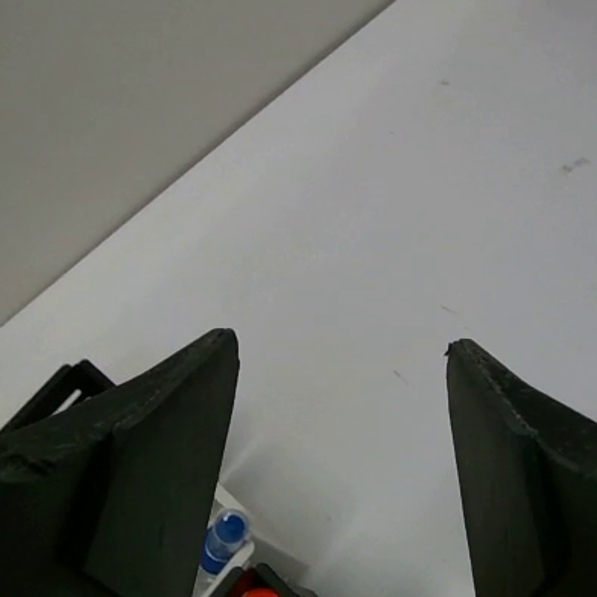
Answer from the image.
Q: Which direction and how far sideways to align the fingertips with the small blue-white pot at (228, 536)? Tell me briefly.
A: Best guess: 5.7 cm to the left.
